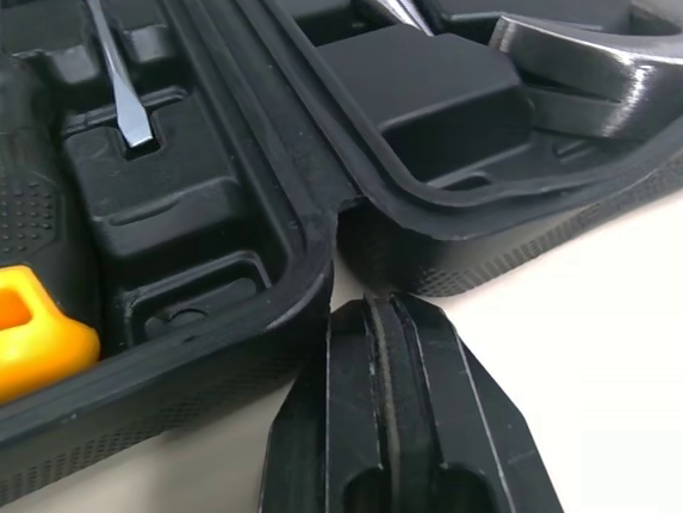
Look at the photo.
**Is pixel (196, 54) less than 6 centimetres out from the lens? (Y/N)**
N

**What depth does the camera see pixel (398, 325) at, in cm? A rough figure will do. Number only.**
7

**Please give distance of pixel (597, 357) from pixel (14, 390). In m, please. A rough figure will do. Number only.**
0.11

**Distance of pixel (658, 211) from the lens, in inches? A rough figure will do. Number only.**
5

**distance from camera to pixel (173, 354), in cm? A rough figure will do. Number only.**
6

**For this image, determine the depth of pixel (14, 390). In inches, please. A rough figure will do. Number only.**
3

